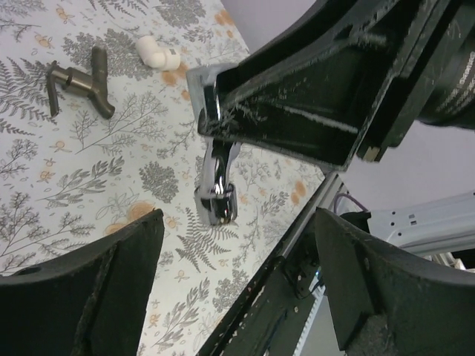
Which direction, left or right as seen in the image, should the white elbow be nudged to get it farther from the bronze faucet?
right
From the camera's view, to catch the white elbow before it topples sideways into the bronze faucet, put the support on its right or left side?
left
